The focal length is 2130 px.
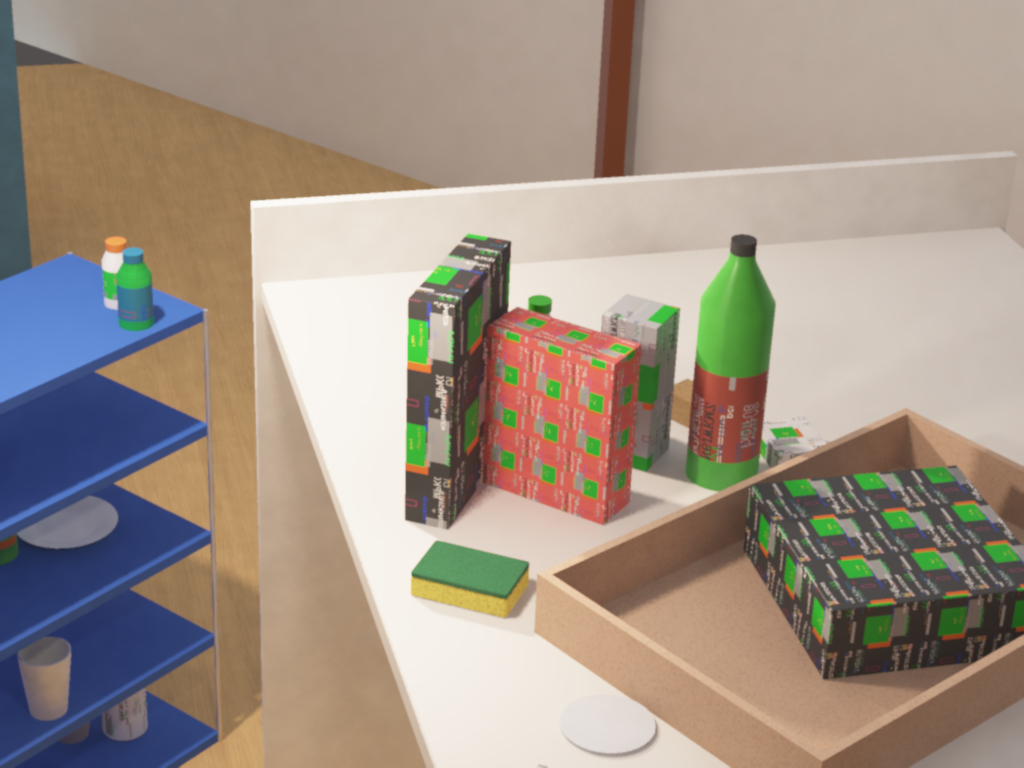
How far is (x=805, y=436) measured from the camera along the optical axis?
261.1 cm

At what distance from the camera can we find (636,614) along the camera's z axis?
7.560 feet

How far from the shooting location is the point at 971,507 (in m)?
2.36

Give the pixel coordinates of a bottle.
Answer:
[731, 372]

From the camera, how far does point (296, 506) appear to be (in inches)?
125.69

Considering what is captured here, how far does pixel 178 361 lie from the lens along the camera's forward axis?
4792mm

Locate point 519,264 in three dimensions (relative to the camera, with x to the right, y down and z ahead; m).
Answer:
(0.011, -0.174, 3.093)

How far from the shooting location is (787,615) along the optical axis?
230.1 cm

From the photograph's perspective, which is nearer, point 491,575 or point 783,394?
point 491,575

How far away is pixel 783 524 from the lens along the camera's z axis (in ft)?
7.59

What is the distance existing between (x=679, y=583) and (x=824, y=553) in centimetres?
18.0

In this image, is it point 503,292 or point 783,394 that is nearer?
point 503,292

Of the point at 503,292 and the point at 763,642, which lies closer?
the point at 763,642

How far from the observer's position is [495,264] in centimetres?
242.9

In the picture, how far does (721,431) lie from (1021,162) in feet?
7.68

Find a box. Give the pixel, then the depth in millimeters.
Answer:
(888, 569), 2242 millimeters

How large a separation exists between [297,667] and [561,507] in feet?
3.20

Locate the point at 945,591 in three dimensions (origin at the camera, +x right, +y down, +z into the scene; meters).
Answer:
(0.450, 0.215, 2.209)

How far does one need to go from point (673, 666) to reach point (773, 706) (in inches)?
5.22
